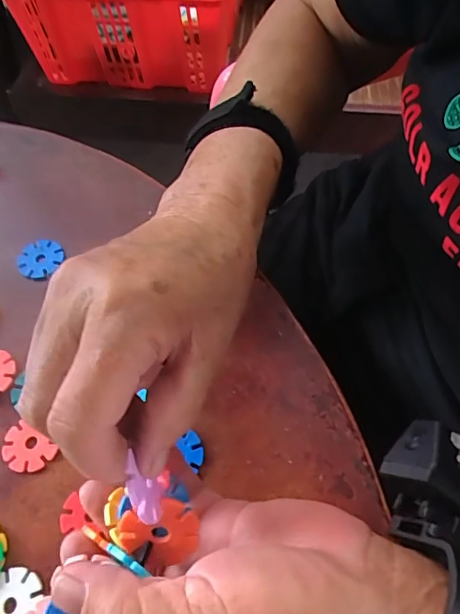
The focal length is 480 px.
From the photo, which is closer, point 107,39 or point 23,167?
point 23,167

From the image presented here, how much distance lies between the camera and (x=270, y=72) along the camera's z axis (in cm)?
26.8

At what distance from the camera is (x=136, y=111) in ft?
2.417

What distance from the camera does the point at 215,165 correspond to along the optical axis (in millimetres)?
223

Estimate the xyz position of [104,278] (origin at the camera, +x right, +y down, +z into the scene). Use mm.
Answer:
(-41, -10, 161)

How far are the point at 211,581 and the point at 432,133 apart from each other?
0.668 feet

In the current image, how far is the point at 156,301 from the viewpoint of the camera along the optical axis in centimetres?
15.9

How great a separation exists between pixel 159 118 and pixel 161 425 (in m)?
0.669

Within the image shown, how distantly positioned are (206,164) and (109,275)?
0.295 feet

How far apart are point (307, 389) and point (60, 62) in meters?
0.674

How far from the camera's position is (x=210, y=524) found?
8.53 inches

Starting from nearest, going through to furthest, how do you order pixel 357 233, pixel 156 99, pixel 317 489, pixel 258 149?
1. pixel 258 149
2. pixel 317 489
3. pixel 357 233
4. pixel 156 99

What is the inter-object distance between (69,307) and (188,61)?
28.50 inches

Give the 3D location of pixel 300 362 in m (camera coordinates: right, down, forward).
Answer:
(0.045, 0.034, 0.303)

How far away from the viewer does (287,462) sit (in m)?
0.279

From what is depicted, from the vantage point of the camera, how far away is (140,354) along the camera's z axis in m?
0.158

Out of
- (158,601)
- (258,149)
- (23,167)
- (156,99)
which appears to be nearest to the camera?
(158,601)

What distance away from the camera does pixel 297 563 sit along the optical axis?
0.167 meters

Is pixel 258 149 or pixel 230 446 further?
pixel 230 446

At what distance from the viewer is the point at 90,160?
0.386 m

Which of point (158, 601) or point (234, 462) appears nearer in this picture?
point (158, 601)

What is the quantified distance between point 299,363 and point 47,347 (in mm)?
173

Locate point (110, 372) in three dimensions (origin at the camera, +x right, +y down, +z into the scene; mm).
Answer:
(-37, 20, 154)
